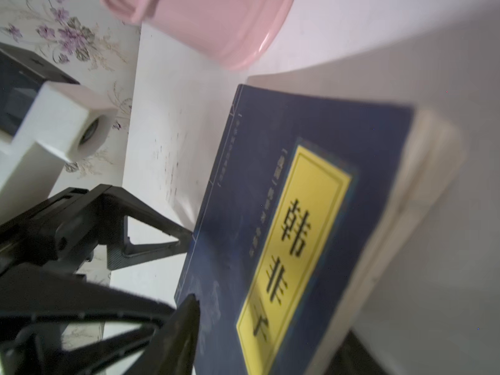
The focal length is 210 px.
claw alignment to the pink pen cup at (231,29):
1.2 cm left; 11.0 cm up
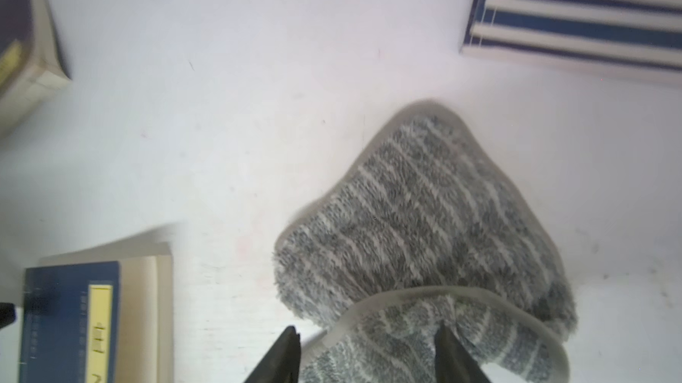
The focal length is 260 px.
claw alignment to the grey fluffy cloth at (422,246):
3.4 cm right; 0.1 cm up
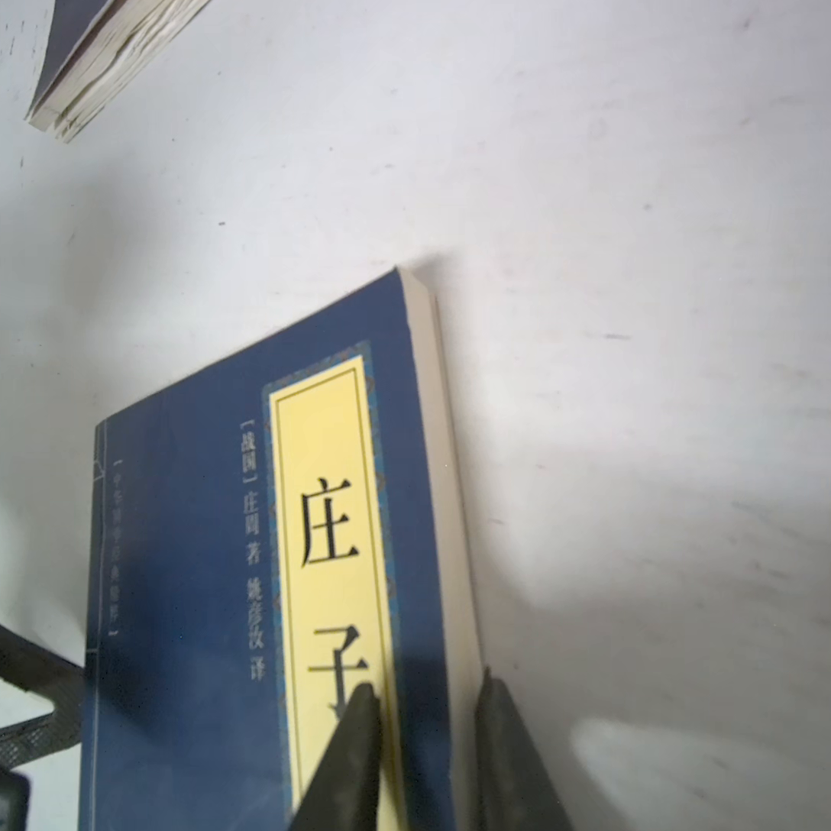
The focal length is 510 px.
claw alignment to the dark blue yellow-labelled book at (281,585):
2.8 cm left; 1.3 cm up
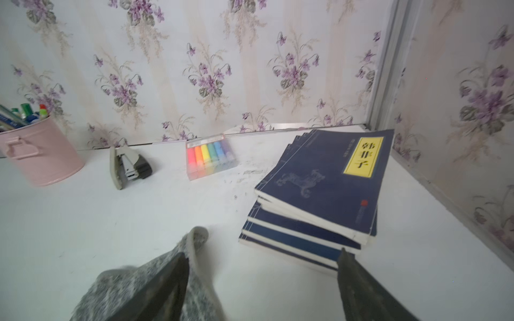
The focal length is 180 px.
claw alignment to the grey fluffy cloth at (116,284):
15.7 cm left; 11.7 cm down
